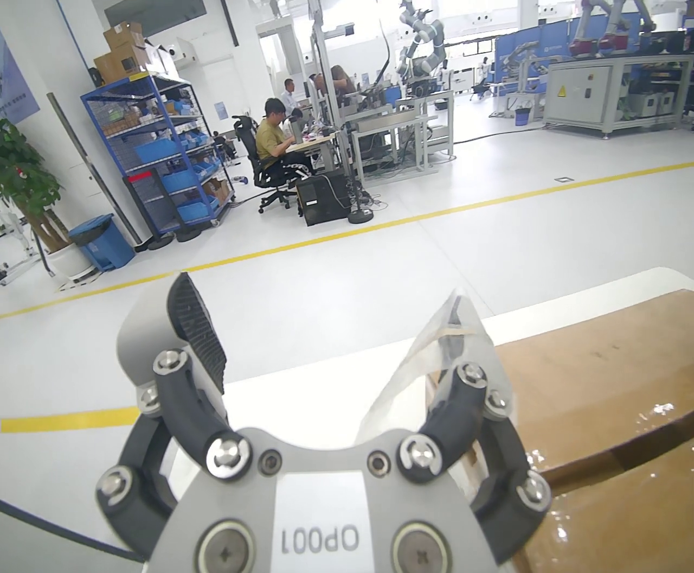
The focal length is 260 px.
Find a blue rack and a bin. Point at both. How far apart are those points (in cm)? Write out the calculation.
Blue rack: at (150, 124), depth ≈ 256.4 cm
Bin: at (97, 237), depth ≈ 260.7 cm
Gap across the image ≈ 130.4 cm
Depth gap = 260.7 - 256.4 = 4.3 cm
Straight-line distance = sqrt(gap across the image^2 + depth gap^2) = sqrt(130.4^2 + 4.3^2) = 130.5 cm
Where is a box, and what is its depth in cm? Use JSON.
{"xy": [128, 32], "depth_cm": 214.9}
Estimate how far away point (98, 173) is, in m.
2.529
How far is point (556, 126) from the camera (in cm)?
372.0
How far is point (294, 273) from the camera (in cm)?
200.2
